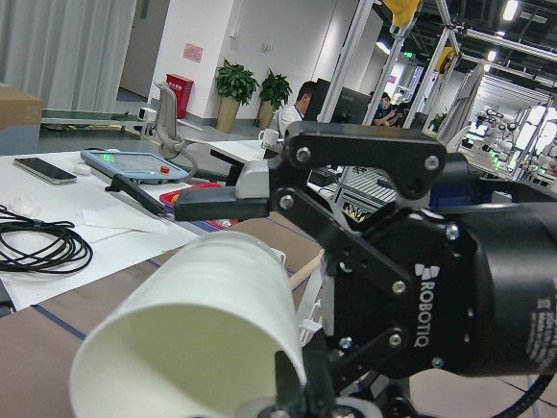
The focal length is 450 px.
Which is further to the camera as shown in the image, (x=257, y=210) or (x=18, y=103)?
(x=18, y=103)

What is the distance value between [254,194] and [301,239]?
1.008 metres

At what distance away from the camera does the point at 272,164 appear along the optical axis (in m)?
0.171

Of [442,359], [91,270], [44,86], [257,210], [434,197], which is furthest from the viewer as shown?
[44,86]

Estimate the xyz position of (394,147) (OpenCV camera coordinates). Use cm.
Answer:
(4.3, -2.3, 16.5)

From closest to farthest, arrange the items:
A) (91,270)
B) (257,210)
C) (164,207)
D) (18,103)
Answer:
(257,210), (91,270), (164,207), (18,103)

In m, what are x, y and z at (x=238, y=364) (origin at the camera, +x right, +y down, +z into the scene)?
(-0.018, 0.070, 0.198)

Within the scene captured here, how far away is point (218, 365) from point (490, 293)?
11.6 centimetres

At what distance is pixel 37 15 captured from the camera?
348.3 centimetres

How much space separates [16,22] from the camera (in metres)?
3.364

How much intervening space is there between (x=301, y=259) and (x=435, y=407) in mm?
451

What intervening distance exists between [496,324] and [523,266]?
0.024m

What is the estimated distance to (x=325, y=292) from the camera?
0.629ft

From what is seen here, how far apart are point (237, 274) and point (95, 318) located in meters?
0.526

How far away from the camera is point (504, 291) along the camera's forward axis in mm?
162

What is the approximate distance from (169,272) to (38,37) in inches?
161.79

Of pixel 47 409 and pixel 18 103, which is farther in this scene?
pixel 18 103

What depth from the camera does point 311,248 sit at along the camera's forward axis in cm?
114.0

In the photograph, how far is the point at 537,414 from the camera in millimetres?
763

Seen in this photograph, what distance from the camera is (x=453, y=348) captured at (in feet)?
0.612

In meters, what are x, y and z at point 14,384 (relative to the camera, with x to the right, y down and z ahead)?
(-0.288, 0.192, 0.476)

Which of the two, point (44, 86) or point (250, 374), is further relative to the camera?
point (44, 86)

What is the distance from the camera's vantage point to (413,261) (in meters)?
0.181
